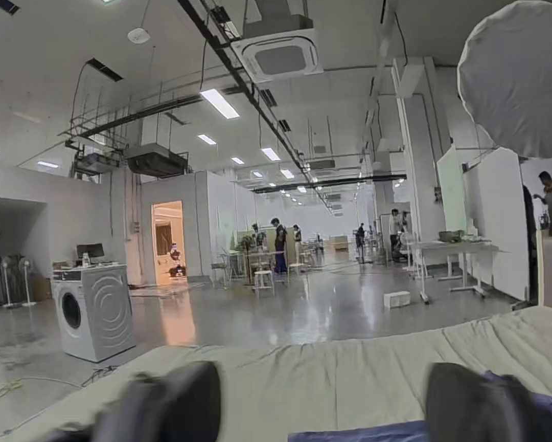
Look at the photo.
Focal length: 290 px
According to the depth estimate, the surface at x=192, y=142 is 8.55 m from the camera.
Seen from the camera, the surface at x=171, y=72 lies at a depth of 6.24 m.
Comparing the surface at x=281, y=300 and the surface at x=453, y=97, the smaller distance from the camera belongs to the surface at x=281, y=300.
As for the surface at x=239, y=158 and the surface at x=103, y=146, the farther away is the surface at x=239, y=158.
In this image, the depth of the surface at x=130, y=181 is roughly 7.84 m.
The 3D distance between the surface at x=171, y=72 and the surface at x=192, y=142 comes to 2.59 m.
